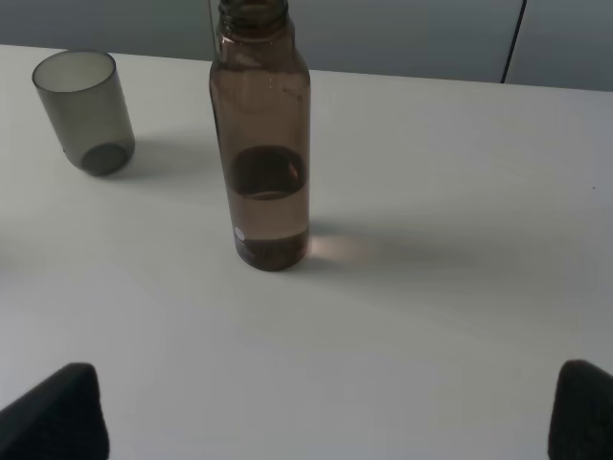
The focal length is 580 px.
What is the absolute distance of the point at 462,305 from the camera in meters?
0.427

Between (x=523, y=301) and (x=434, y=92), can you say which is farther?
(x=434, y=92)

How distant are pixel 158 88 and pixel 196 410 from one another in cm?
34.9

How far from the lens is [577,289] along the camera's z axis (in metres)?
0.440

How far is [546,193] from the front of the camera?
50.9 centimetres

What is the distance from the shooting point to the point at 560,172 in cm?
52.7

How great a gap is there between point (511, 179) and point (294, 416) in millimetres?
291

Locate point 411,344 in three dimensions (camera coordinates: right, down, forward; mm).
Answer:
(71, 78, 403)

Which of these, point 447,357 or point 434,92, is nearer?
point 447,357

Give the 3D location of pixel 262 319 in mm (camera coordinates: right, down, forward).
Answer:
(-32, 63, 414)

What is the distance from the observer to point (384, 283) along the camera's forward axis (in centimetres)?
43.8

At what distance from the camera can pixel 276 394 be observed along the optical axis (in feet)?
1.232

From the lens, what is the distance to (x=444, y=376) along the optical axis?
38.7cm

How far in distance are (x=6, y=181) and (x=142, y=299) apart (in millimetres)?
177

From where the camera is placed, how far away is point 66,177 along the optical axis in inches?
19.70

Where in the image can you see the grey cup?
(84,110)

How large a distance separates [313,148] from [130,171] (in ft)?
0.536
